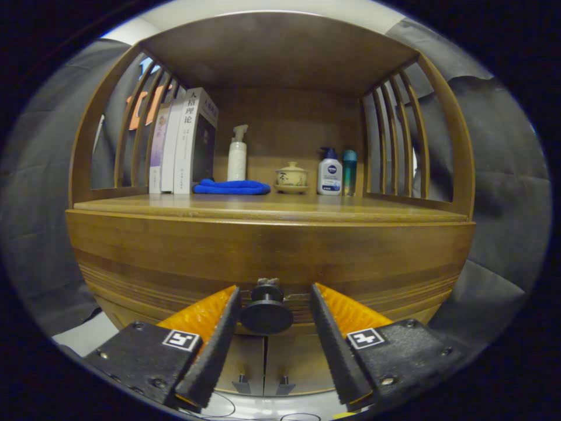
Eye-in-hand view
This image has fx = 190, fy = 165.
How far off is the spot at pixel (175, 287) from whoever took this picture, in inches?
5.7 in
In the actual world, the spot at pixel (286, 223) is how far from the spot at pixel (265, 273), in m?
0.050 m
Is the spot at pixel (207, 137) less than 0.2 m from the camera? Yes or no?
no
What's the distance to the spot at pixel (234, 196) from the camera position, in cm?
30.2 cm
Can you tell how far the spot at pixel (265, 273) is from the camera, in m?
0.144 m
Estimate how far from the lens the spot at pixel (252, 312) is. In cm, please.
11.3 cm
